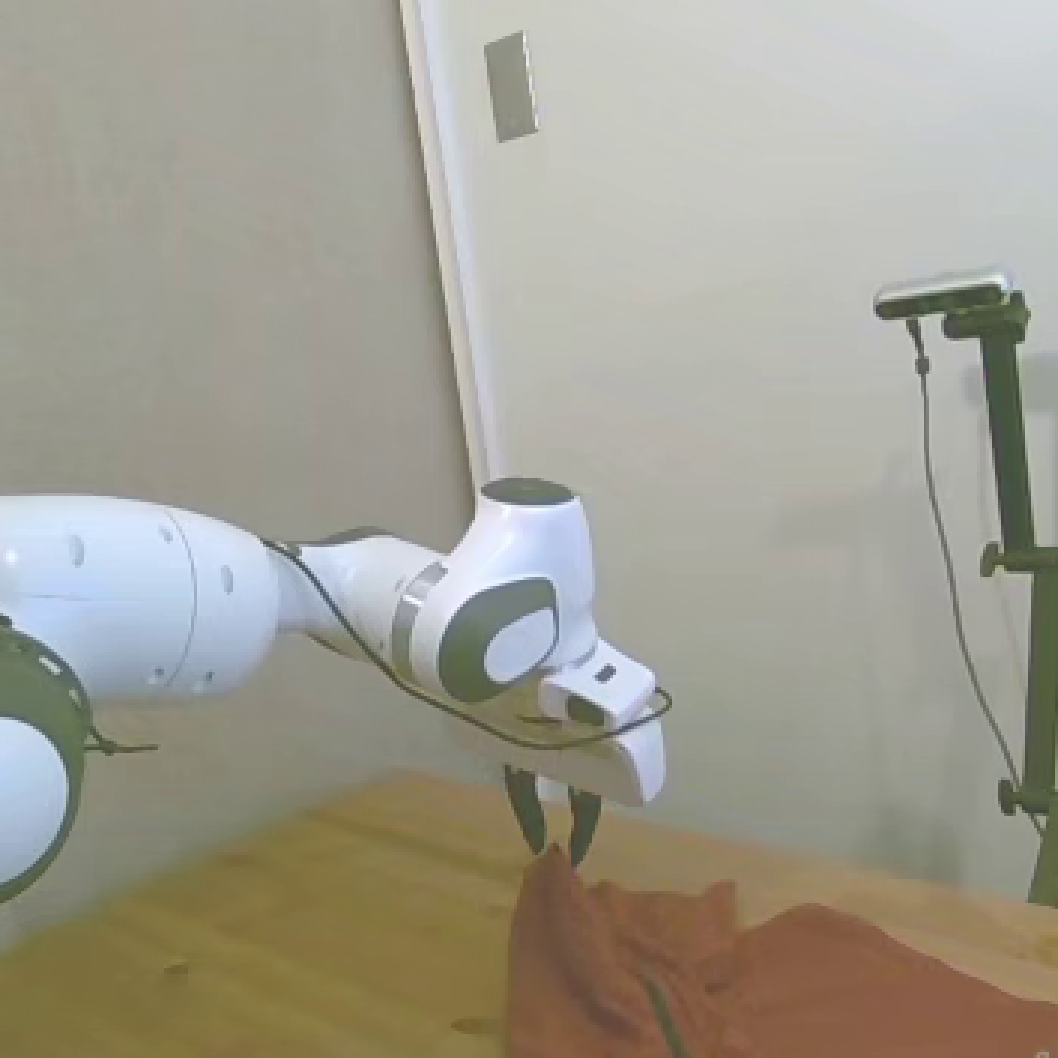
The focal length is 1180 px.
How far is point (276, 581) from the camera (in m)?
0.641
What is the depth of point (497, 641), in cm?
79.2
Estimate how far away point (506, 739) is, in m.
0.974
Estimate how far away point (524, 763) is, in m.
0.987
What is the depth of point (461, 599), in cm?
78.5
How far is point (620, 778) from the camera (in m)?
0.920
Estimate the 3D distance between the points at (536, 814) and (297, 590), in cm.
32.0
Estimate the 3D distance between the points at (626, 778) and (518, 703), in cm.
10.2
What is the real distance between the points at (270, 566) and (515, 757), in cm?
38.5
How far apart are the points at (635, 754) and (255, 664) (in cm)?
34.4
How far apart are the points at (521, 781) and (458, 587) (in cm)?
26.3
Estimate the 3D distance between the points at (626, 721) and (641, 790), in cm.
6.1
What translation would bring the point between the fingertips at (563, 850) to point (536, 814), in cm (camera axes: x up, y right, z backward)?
3.4, -2.3, 2.0
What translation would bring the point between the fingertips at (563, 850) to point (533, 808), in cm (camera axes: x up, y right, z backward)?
4.0, -2.5, 2.2
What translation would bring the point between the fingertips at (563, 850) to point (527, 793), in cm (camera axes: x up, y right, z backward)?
5.3, -3.0, 2.7
